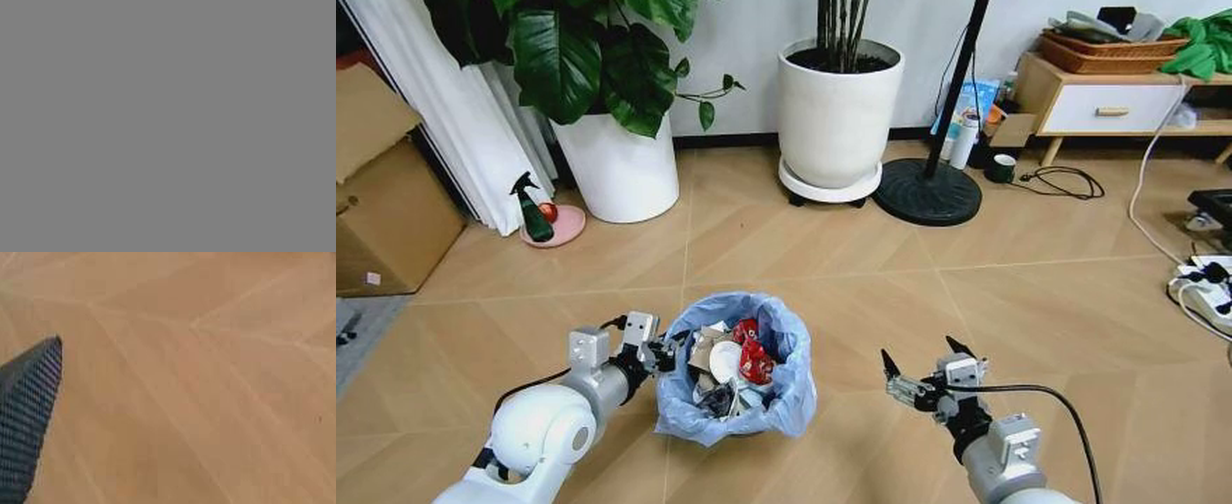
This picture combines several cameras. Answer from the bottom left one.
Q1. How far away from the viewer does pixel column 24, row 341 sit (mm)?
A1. 743 millimetres

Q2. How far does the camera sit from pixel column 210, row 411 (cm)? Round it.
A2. 67 centimetres

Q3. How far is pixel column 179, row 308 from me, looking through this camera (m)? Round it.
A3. 0.83 metres

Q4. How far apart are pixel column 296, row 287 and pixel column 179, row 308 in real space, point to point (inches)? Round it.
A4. 11 inches

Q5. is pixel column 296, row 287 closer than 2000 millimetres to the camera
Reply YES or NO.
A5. YES

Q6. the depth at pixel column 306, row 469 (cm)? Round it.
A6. 61 centimetres

